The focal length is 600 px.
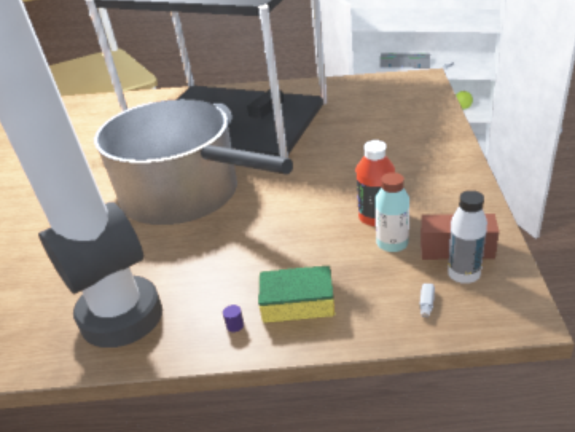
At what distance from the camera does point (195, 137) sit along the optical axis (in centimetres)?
107.4

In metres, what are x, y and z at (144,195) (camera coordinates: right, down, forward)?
(-0.211, -0.029, 0.921)

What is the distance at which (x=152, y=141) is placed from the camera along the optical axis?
3.511 ft

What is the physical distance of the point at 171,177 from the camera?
900 mm

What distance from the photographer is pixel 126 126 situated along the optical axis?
1.031 metres

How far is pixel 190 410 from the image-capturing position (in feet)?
5.266

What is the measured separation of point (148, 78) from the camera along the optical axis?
2261 millimetres

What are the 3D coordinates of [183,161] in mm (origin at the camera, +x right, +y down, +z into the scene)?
(-148, -77, 893)

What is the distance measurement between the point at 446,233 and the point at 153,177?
0.429m

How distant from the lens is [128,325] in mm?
734

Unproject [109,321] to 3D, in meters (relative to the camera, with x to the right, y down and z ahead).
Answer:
(-0.214, 0.128, 0.740)

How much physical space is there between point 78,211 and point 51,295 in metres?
0.236

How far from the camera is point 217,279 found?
0.832 m

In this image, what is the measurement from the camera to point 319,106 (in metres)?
1.213
